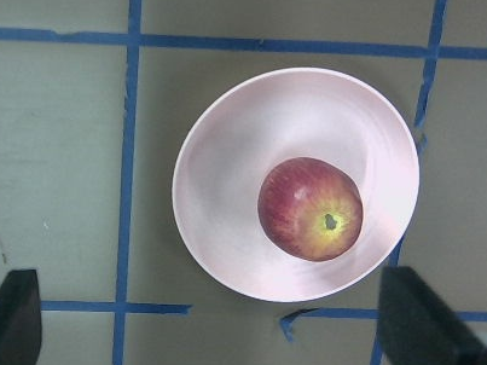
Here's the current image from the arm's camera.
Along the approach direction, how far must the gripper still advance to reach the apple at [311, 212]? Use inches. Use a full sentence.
Along where the gripper points, the separation between its tips and the apple at [311, 212] is 9.6 in.
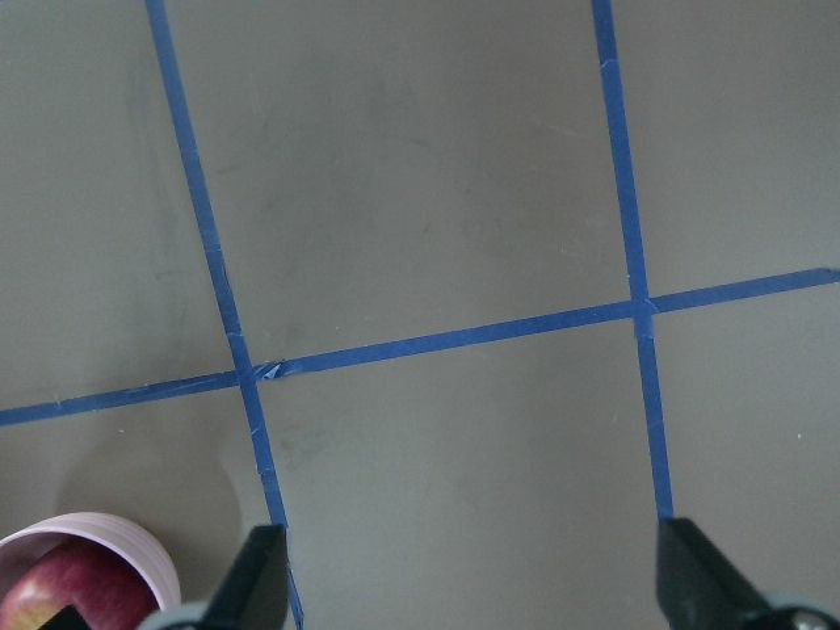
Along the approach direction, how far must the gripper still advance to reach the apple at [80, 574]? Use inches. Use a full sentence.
Along where the gripper points, the separation between its tips and the apple at [80, 574] is 6.3 in.
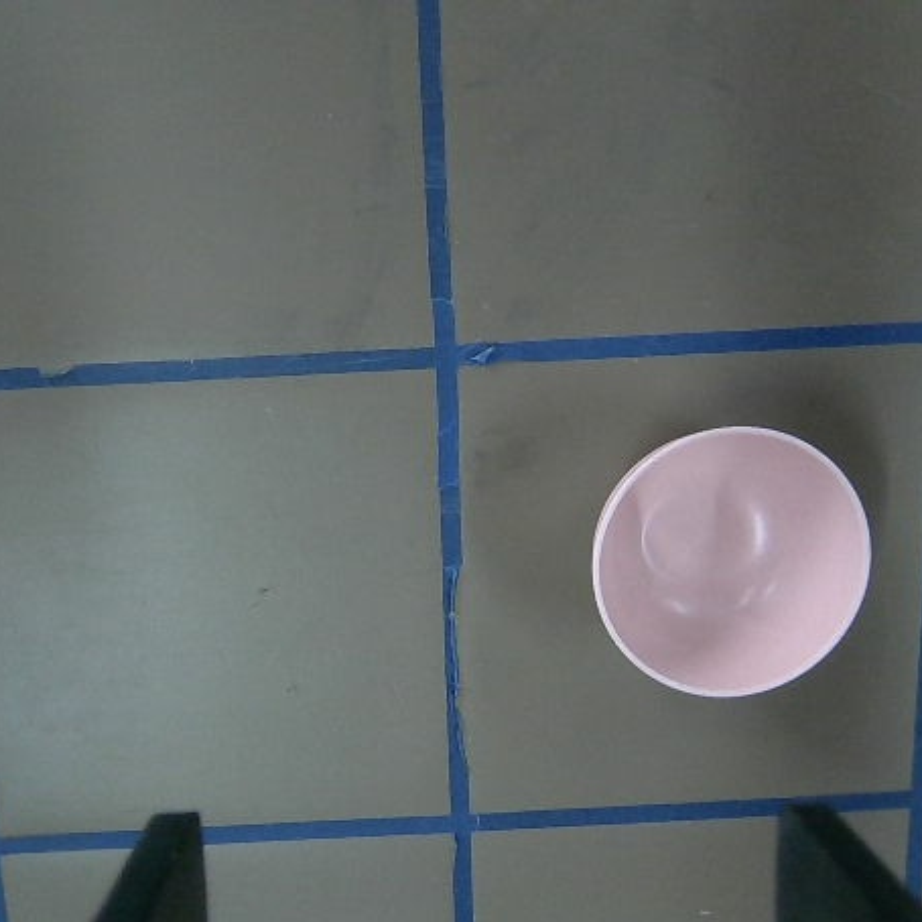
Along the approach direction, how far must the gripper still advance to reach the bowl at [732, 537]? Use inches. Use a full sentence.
Along where the gripper points, the separation between its tips and the bowl at [732, 537] is 11.6 in.
